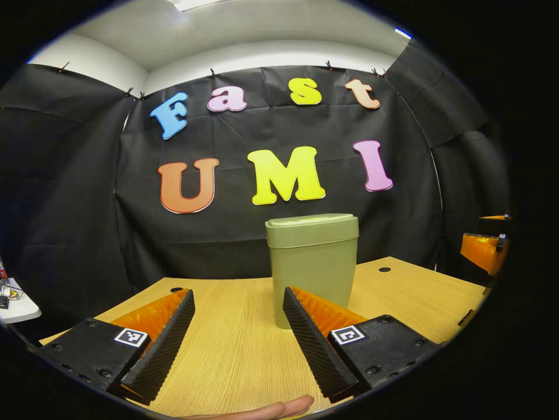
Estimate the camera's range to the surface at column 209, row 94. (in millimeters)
The depth is 818 millimeters.
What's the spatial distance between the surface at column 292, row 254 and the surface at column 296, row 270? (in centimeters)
Approximately 3.9 centimeters.
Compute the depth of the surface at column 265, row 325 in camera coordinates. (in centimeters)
It's about 36.2 centimeters away.
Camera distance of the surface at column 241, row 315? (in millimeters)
The camera is 401 millimeters from the surface at column 241, row 315.
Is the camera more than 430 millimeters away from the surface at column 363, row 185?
Yes.
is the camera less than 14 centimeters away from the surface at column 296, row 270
No.
